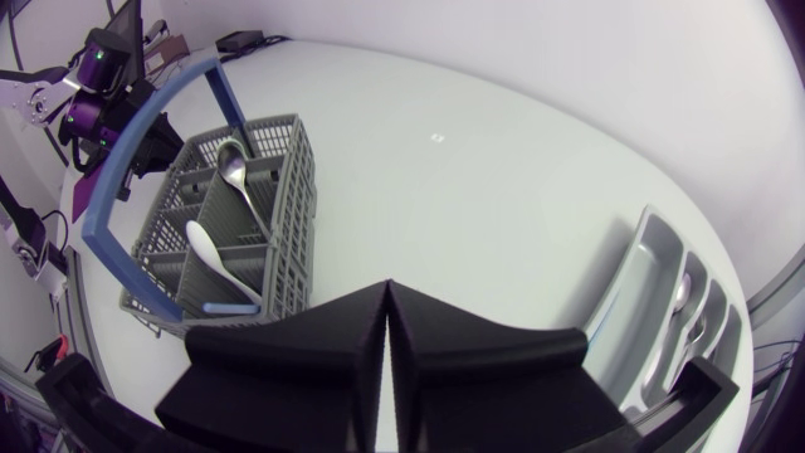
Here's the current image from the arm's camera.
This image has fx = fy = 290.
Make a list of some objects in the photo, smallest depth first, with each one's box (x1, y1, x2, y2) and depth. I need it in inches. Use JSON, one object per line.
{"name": "metal spoon", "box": [186, 220, 262, 306], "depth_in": 7.4}
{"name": "metal spoon", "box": [218, 138, 269, 240], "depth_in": 9.5}
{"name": "gray cutlery basket", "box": [121, 115, 316, 337], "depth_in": 10.6}
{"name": "black power adapter", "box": [216, 30, 264, 53], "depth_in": 32.0}

